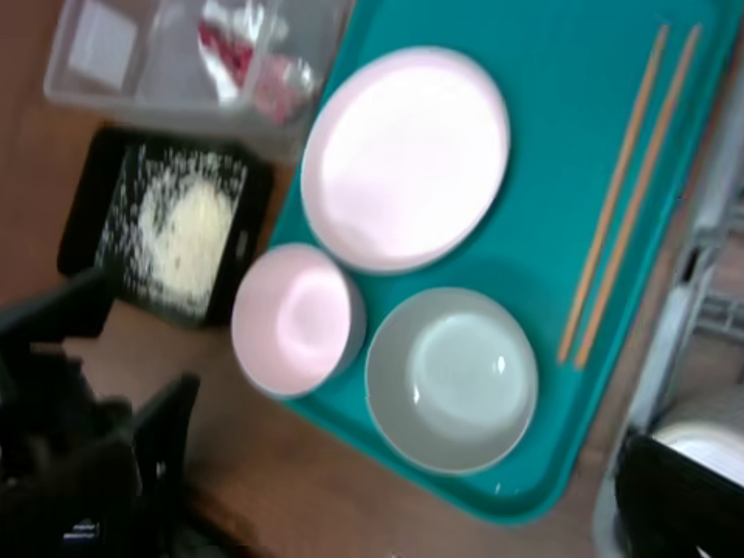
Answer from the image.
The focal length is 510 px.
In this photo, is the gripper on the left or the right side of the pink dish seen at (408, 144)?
left
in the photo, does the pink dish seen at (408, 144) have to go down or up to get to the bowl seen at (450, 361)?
down
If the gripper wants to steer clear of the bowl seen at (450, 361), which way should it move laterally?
left
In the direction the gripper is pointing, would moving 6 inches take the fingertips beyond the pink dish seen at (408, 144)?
no
